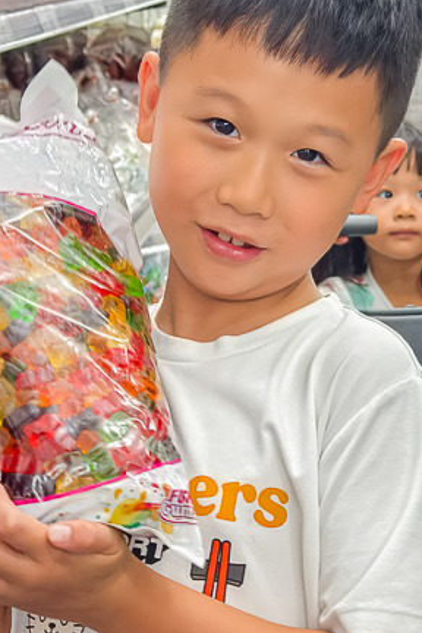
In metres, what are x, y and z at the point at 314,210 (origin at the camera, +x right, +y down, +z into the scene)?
(0.07, -0.07, 0.89)

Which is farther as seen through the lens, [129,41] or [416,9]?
[129,41]

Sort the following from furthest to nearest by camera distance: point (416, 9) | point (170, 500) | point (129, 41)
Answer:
point (129, 41)
point (416, 9)
point (170, 500)

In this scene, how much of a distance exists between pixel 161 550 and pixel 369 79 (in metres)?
0.35

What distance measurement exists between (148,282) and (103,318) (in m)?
1.17

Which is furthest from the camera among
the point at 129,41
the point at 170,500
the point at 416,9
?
the point at 129,41

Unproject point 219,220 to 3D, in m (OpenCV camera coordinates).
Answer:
(0.01, -0.06, 0.90)

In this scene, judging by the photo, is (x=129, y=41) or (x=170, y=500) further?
(x=129, y=41)

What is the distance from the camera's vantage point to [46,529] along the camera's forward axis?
75 centimetres

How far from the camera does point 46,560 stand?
76 centimetres

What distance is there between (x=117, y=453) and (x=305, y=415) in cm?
17

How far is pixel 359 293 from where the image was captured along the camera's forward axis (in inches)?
92.8

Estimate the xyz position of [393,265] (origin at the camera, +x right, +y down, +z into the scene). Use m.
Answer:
(0.34, -0.09, 2.49)

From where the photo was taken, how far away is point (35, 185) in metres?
0.89

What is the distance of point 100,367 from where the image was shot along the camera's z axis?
0.85 m

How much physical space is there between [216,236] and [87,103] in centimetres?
220

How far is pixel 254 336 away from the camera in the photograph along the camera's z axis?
3.11ft

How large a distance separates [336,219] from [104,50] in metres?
2.65

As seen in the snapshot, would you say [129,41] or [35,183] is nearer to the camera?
[35,183]

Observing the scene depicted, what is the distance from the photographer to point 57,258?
2.90 ft

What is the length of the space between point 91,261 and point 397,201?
154 cm

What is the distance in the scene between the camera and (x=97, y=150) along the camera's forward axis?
991 millimetres

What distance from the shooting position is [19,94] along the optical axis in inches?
110
